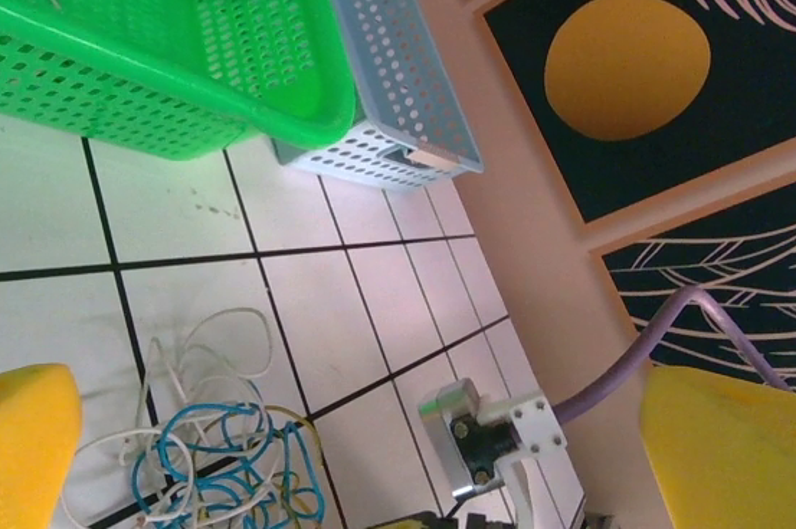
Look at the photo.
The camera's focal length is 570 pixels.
Could you tell me how far to the left or right the green basket at (x=203, y=43) is from the fingers? Roughly is fine.

10 cm to the left

What's the lateral misalignment of the blue basket at (x=408, y=141) relative to the jaws? Roughly is fine.

4 cm to the right

I need the approach-axis distance from the fingertips to the green basket at (x=203, y=43). Roughly is fine.

30 cm

